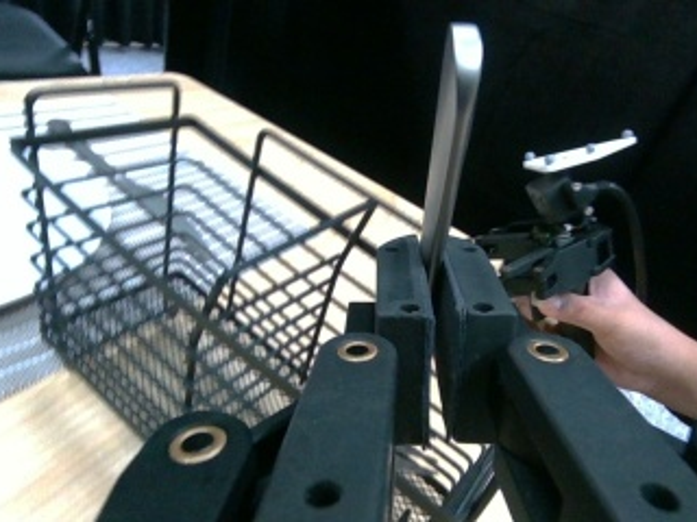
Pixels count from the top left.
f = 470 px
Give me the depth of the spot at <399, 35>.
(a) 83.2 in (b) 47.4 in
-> b
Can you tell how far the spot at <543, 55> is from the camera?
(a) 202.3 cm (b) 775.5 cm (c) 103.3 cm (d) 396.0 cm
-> c
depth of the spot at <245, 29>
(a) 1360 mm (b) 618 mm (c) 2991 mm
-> a
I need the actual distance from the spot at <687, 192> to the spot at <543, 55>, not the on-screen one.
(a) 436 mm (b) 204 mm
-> a
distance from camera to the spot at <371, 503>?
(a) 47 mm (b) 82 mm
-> a
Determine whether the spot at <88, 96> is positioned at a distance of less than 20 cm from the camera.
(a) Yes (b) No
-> b
